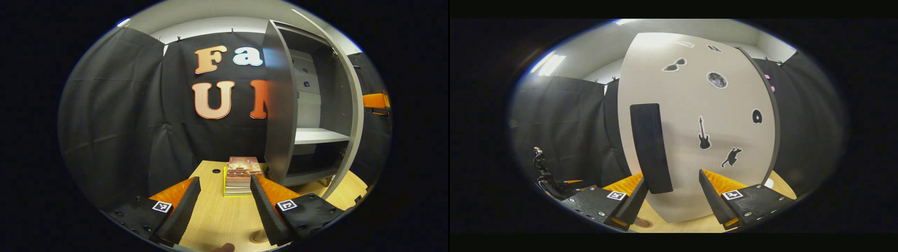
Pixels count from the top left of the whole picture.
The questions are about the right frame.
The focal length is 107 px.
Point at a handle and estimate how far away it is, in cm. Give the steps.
Pixel: (650, 147)
Edge pixels: (635, 151), (664, 146)
Span in pixels = sqrt((664 - 635)^2 + (151 - 146)^2) = 29 px
Actual span: about 3.3 cm
Distance from the camera = focal length * actual span / span in pixels = 107 * 3.3 / 29 = 12.2 cm
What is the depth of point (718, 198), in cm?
7.0
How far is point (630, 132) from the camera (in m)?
0.143
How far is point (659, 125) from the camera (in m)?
0.115
